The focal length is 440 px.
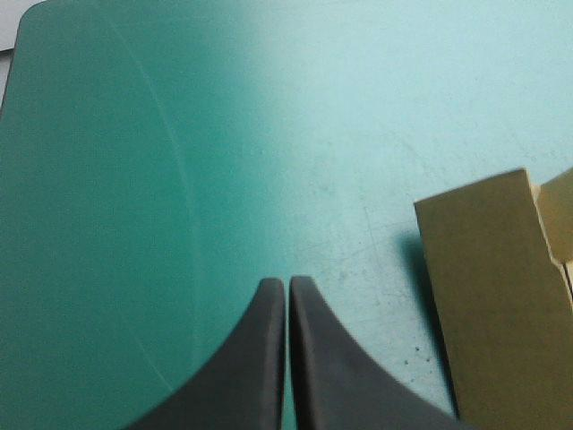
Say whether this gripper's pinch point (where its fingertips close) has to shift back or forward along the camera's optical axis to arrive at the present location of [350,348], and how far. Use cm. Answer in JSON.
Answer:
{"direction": "back", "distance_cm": 3.8}

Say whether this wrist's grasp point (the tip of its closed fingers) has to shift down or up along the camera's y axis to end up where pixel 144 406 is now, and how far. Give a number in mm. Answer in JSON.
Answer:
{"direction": "down", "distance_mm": 111}

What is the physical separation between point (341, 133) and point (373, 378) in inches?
12.49

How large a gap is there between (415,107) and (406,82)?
0.084ft

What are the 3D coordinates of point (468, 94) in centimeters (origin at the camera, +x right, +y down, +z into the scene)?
(16.3, -8.6, 39.2)

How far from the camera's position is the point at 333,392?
0.07 metres

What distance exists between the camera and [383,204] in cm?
35.4

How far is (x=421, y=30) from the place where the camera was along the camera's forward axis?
16.49 inches

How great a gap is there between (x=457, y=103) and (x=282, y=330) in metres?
0.35

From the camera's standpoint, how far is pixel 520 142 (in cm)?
37.3

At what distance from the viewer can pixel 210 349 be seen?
31.0 cm

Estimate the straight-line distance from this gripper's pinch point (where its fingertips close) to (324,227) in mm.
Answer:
228

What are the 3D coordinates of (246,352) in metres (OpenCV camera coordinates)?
(-0.007, 0.029, 0.080)

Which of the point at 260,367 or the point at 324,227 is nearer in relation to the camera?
the point at 260,367

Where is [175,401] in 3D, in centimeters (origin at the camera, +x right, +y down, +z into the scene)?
(-1.6, 3.1, 6.5)

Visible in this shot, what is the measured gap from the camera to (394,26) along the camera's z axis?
1.381 ft

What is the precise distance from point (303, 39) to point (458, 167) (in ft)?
0.59

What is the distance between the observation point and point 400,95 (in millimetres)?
392

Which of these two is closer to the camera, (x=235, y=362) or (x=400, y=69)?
(x=235, y=362)

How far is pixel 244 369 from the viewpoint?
2.93 inches

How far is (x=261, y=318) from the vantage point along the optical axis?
9.3 centimetres

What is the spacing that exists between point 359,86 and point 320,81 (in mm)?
35

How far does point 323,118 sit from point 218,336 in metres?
0.20

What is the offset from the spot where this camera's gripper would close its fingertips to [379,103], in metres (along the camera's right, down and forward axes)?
(0.083, -0.110, 0.268)
